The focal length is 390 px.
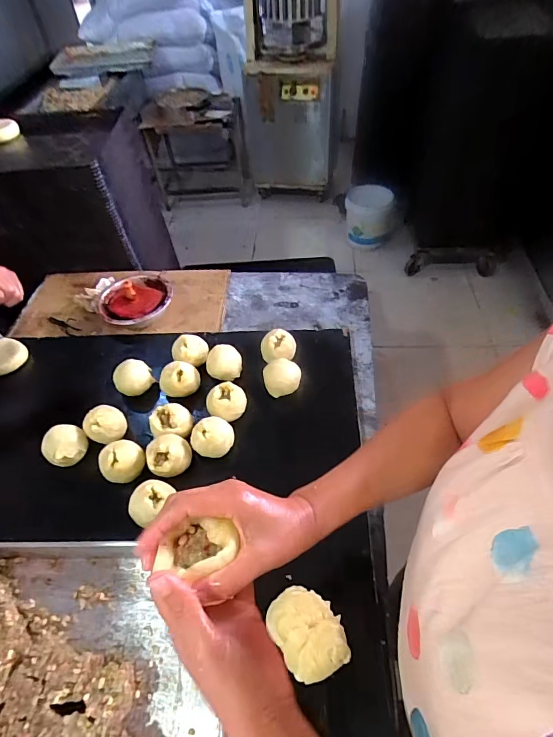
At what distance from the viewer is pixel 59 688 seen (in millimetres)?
458

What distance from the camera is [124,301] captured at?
0.995 meters

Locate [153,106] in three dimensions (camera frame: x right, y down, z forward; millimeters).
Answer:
(-682, -1442, 2386)

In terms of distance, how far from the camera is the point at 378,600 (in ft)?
1.825

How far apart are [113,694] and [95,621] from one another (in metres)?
0.126

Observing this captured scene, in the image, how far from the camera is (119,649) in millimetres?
528

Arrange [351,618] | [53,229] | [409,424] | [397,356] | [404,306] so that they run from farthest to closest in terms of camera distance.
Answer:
[404,306]
[397,356]
[53,229]
[351,618]
[409,424]

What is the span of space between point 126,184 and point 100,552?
1.053 meters

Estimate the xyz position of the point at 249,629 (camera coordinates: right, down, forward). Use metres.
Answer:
(-0.021, 0.209, 0.290)

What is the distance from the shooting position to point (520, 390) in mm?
262

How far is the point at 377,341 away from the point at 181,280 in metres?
1.086

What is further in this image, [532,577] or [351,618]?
[351,618]

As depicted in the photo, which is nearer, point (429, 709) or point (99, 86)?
point (429, 709)

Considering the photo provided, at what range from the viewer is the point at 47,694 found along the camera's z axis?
0.454m

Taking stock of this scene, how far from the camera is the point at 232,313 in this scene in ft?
3.375

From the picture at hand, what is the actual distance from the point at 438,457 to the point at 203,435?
43.4 cm

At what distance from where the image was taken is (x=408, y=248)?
2.510 m

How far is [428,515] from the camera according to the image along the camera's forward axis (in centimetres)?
30.9

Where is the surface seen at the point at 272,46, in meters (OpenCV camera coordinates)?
(-0.016, -1.696, 2.308)

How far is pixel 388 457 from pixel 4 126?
1414mm

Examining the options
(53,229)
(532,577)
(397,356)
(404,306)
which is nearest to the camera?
(532,577)

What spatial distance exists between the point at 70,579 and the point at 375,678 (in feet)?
1.592

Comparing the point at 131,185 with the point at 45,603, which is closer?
the point at 45,603
